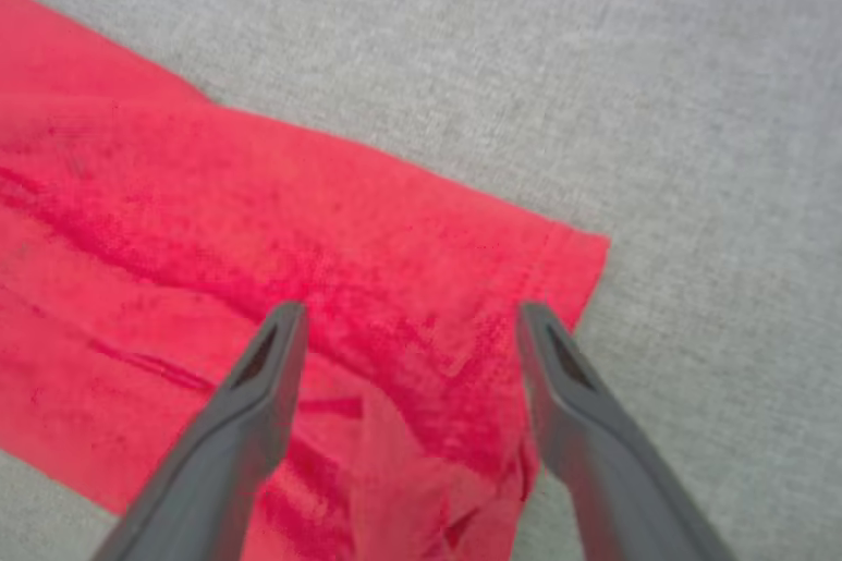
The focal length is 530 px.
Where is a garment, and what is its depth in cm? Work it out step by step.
Pixel: (39, 228)
Edge pixels: (16, 454), (178, 78)
Span in pixels = √((178 - 16)² + (454 - 78)²) = 409 px
Physical span ≈ 13.5 cm
Depth = focal length × physical span / span in pixels = 530 × 13.5 / 409 = 17.5 cm
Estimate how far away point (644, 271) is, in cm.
15.9
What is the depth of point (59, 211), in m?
0.178
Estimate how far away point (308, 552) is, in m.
0.149
